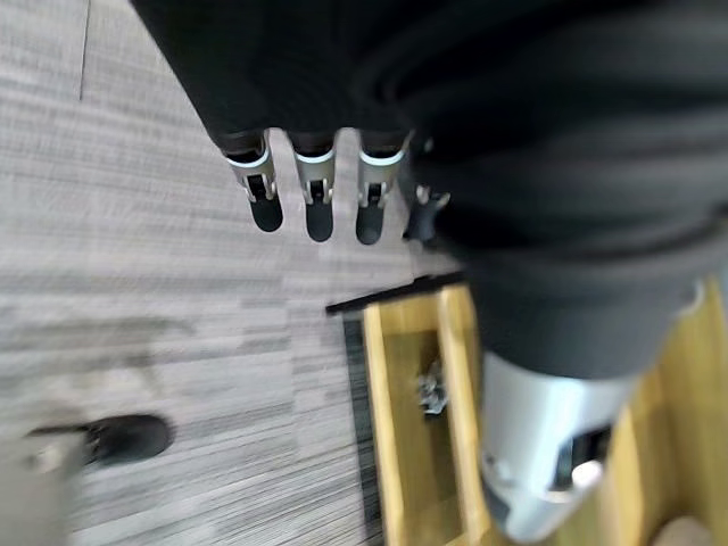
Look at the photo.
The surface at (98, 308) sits 53 centimeters from the camera.
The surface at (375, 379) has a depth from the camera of 71 centimeters.
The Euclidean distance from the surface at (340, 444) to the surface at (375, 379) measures 16 centimeters.
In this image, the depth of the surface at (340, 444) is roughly 74 centimeters.
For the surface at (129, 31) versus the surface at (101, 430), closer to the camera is the surface at (101, 430).
